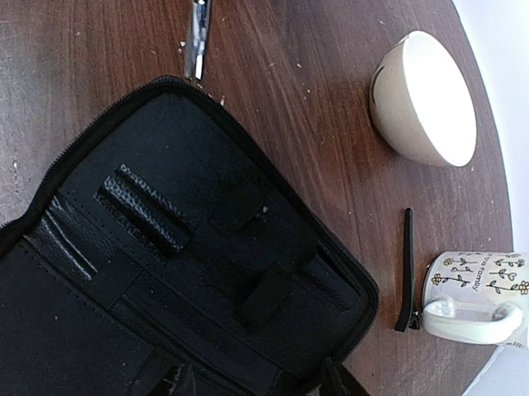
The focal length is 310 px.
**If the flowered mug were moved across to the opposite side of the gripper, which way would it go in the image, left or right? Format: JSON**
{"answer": "left"}

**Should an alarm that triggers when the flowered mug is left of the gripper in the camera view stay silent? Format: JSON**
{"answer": "yes"}

